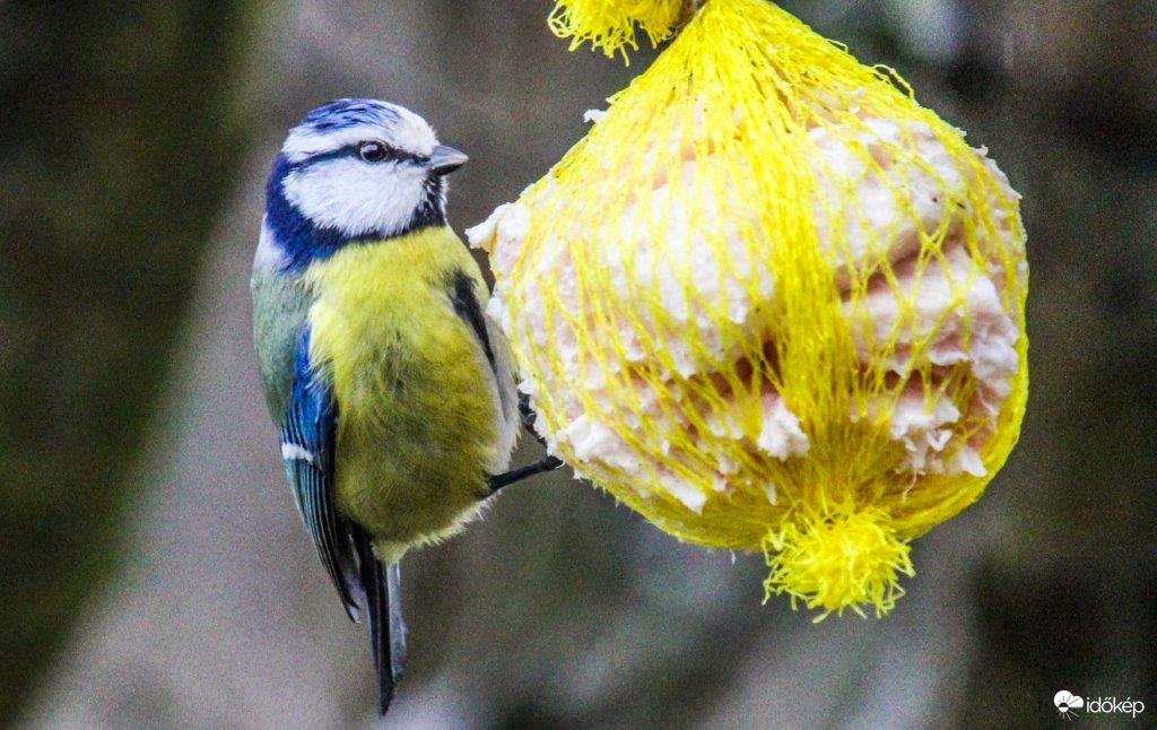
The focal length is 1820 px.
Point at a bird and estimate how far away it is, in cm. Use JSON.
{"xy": [380, 353], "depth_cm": 33.9}
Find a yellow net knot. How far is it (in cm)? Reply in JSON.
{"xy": [837, 563], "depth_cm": 26.6}
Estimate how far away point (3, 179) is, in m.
0.43
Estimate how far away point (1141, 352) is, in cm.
34.2
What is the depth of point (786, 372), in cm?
26.5
